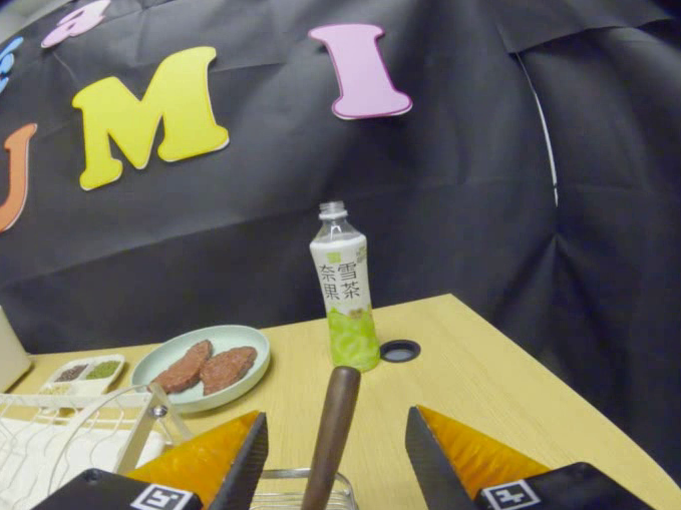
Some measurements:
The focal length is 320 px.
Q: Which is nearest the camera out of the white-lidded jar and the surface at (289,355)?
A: I can't answer that: there isn't a white-lidded jar in the photo.
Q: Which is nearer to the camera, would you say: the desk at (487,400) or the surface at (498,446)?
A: the surface at (498,446)
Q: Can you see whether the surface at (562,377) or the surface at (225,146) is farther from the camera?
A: the surface at (562,377)
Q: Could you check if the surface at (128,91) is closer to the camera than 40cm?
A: no
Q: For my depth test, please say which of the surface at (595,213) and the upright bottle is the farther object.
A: the surface at (595,213)
